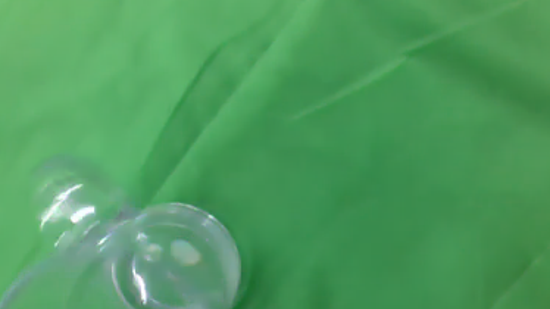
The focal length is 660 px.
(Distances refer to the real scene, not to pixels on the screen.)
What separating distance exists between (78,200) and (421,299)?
0.195 metres

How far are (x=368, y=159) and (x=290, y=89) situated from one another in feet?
0.182

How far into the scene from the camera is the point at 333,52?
349 millimetres

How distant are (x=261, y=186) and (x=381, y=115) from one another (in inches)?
2.89

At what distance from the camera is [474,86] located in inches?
13.73

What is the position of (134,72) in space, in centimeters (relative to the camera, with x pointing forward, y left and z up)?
(35.4, 7.6, 4.4)

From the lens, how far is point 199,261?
1.135ft

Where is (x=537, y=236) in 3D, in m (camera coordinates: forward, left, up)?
(0.358, -0.136, -0.043)

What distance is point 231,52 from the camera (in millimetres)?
351

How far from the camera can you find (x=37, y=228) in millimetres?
367

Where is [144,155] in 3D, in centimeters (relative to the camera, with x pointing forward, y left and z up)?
(36.0, 7.1, 0.0)

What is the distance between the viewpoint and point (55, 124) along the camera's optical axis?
35.9 centimetres

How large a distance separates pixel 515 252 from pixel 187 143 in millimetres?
182

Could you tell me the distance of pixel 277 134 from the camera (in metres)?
0.356

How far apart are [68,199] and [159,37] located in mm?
103

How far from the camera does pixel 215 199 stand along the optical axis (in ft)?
1.186

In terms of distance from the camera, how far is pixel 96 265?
0.347 m

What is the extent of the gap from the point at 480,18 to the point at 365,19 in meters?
0.056
